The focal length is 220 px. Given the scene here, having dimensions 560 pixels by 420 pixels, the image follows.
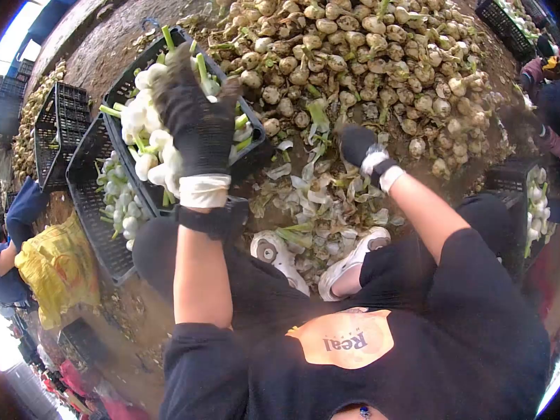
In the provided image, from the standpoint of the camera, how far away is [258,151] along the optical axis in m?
0.604

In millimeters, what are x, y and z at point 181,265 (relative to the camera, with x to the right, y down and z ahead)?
(-118, 67, 232)

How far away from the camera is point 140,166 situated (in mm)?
389

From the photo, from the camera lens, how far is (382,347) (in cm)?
18.6

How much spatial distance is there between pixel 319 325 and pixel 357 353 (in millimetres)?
65

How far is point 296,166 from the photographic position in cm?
60.3

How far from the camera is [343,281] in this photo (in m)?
0.555

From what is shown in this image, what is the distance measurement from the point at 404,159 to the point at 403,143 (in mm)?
51

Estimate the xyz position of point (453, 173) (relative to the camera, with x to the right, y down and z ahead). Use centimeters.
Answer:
(58.3, -12.0, 54.1)

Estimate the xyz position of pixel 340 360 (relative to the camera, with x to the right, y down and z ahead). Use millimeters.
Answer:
(67, 169, 192)

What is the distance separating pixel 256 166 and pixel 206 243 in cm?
41.9

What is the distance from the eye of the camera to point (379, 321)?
8.73 inches

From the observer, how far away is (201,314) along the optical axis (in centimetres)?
23.3

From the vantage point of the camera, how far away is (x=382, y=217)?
1.979ft

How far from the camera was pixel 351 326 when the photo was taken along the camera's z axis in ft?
0.788
